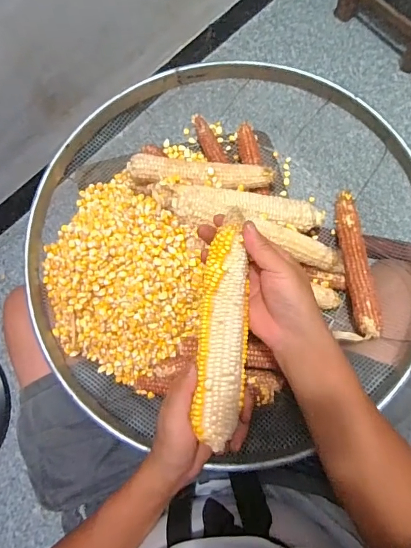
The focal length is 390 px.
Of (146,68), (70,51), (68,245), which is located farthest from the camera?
(146,68)

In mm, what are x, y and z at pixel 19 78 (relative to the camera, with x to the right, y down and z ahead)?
(-329, -347, 695)

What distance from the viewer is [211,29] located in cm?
96.7

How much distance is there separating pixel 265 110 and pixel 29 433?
0.907 metres

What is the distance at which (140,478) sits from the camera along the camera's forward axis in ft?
1.309

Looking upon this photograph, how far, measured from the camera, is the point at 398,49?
3.404 ft

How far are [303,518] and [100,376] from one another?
288 mm

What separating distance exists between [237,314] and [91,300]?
22.1 centimetres

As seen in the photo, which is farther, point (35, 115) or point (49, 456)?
point (35, 115)

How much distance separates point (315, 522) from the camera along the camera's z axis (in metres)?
0.422

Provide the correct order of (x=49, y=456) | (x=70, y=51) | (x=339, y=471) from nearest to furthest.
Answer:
(x=339, y=471)
(x=49, y=456)
(x=70, y=51)

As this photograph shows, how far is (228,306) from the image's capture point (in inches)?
15.38

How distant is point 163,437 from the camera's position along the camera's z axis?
38.6 centimetres

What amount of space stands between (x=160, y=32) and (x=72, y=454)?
829mm

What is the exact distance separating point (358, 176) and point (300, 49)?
384mm

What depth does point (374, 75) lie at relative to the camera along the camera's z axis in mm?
1028

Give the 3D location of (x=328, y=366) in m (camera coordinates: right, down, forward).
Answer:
(0.118, 0.088, 0.375)

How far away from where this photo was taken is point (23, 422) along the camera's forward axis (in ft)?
1.633

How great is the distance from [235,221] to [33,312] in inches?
11.06

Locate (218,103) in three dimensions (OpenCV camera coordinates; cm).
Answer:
(3.4, -45.1, 103.7)

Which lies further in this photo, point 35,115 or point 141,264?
point 35,115

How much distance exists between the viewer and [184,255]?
500 millimetres

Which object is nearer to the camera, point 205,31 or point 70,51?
point 70,51
